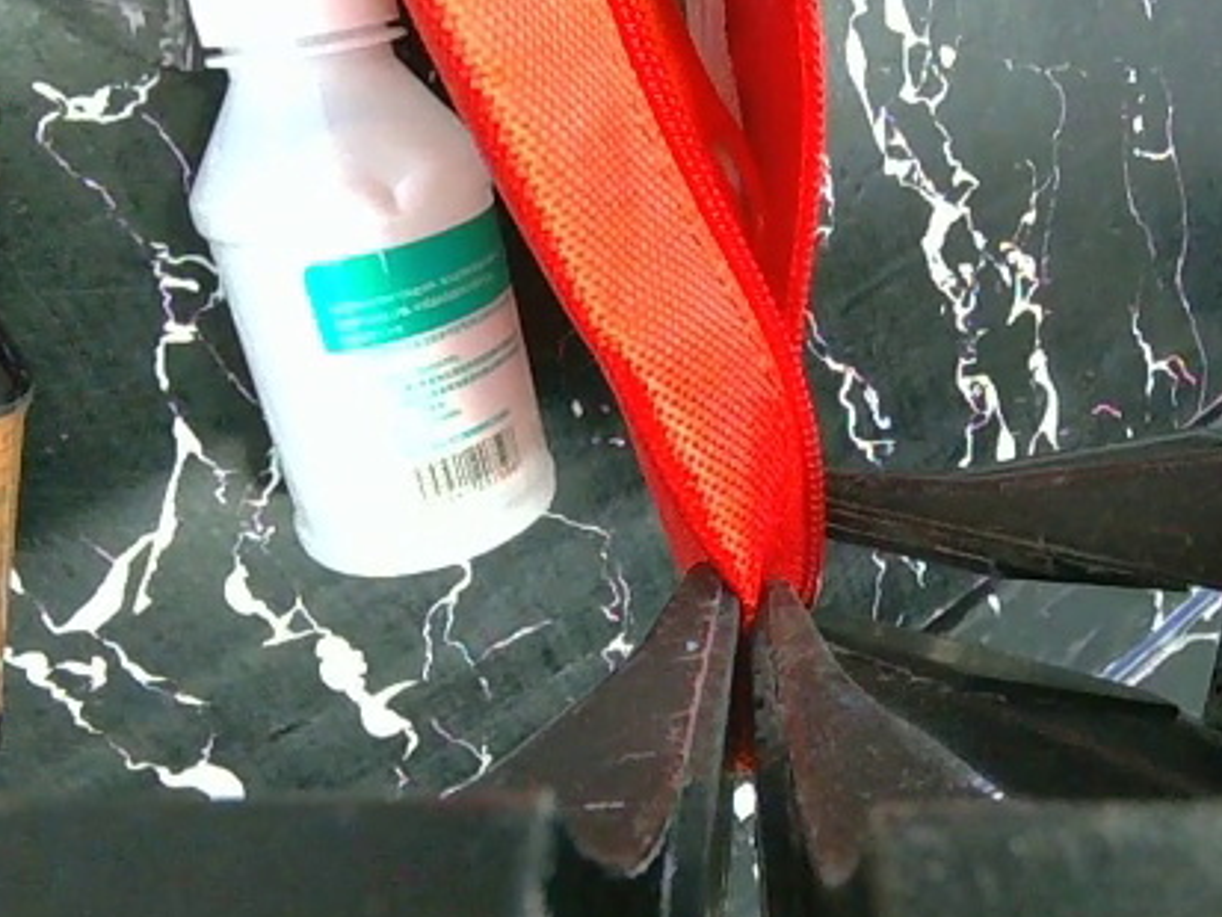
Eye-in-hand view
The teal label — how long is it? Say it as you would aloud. Three centimetres.
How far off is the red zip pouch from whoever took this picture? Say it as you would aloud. Twelve centimetres.
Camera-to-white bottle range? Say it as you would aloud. Seventeen centimetres.
